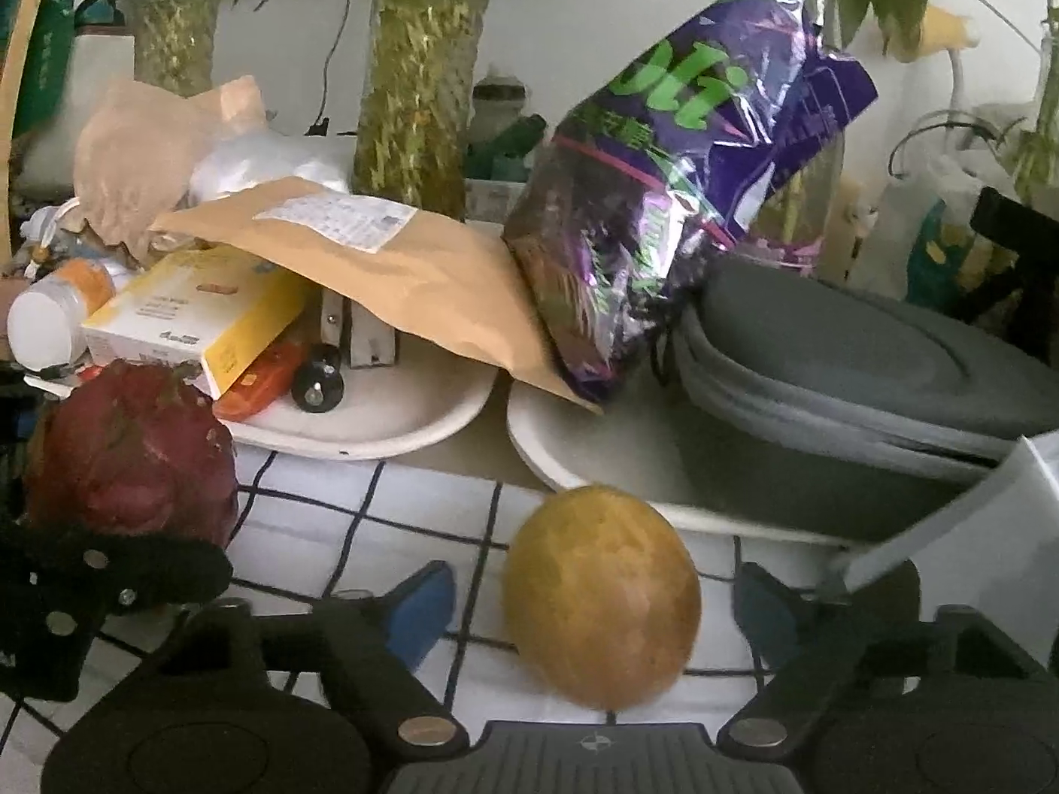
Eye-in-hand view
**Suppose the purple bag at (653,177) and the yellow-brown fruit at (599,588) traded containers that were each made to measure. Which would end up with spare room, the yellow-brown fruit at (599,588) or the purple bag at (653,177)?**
The yellow-brown fruit.

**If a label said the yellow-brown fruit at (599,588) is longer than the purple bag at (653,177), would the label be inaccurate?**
Yes.

